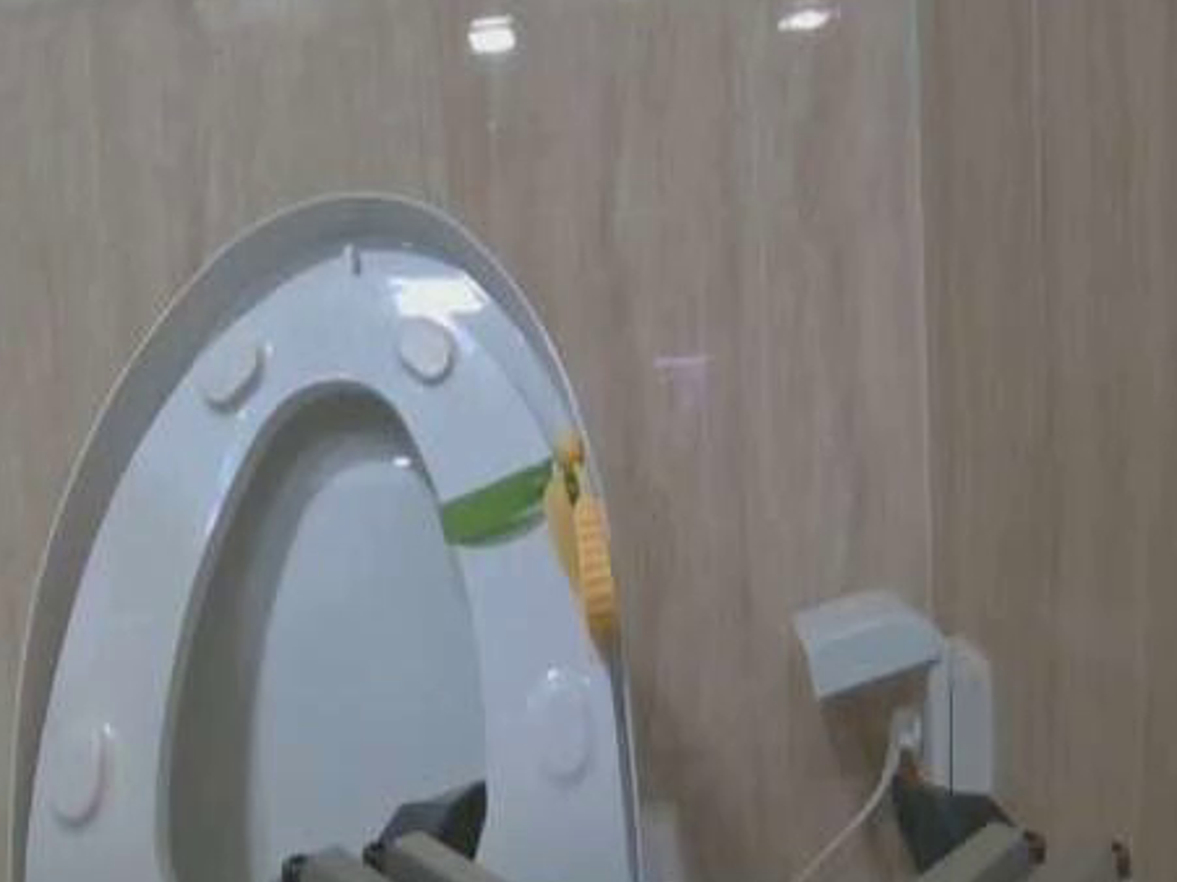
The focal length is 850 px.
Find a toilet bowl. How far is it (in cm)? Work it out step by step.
Pixel: (314, 619)
Endpoints: (25, 669), (624, 695)
Apparent size = √((624 − 25)² + (695 − 669)²) = 600 px
Actual size ≈ 37.9 cm
Distance = focal length × actual size / apparent size = 850 × 37.9 / 600 = 53.7 cm
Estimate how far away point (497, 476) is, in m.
0.530
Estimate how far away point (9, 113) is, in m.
0.816
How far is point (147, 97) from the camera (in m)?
0.812
